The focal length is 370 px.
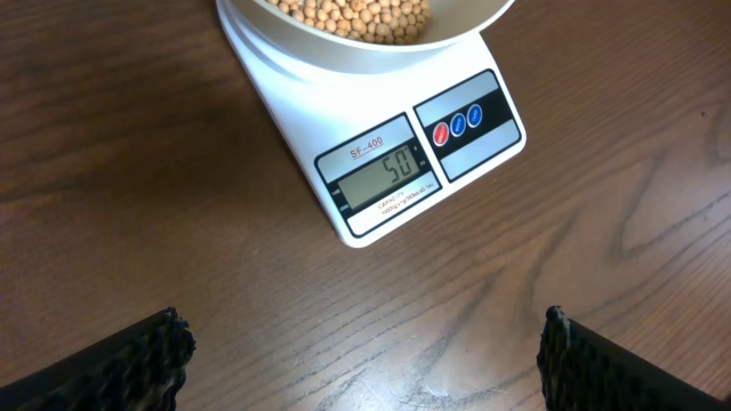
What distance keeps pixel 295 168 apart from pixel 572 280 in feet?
0.71

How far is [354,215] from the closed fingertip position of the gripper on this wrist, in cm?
13.1

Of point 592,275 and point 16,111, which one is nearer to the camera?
point 16,111

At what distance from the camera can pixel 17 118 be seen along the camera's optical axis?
200mm

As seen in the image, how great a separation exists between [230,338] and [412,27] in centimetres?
20.9

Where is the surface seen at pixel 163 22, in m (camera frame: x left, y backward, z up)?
(0.125, -0.225, 0.112)

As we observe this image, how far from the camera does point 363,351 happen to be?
23.1 centimetres

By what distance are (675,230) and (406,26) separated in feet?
0.91

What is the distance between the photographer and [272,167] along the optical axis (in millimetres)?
230

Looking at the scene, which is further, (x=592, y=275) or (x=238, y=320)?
(x=592, y=275)

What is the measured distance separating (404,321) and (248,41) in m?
0.19

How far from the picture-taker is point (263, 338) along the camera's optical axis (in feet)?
0.71

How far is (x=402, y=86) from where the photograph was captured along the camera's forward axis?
234 millimetres

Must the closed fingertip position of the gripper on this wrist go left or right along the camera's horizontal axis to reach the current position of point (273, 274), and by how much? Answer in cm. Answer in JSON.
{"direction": "left", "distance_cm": 5.6}

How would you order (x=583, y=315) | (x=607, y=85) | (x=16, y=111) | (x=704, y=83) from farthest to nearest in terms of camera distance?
(x=704, y=83)
(x=607, y=85)
(x=583, y=315)
(x=16, y=111)

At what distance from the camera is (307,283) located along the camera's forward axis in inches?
8.97

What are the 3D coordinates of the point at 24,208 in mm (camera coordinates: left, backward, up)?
(184, -196, -1)

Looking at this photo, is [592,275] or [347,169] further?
[592,275]

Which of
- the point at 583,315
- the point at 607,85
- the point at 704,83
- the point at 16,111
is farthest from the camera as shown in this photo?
the point at 704,83

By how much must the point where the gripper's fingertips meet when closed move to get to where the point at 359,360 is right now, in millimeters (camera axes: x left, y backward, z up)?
(5, -135, -62)

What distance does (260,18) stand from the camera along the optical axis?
0.485ft

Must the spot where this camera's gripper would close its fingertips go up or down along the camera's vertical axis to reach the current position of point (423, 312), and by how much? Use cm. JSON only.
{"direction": "down", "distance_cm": 3.6}

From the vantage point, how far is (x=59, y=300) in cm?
19.5

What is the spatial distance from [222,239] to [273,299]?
4.7cm

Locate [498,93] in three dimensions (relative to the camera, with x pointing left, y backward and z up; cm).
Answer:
(-8.9, -25.5, 7.8)

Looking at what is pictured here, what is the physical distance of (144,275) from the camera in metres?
0.21

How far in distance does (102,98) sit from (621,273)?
0.38m
